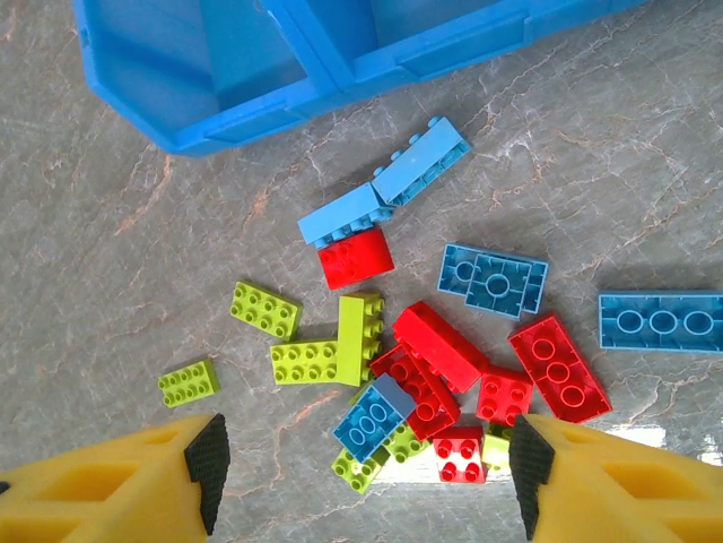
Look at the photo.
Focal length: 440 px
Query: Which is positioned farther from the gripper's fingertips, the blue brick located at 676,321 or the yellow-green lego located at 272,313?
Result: yellow-green lego
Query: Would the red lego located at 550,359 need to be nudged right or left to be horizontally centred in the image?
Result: left
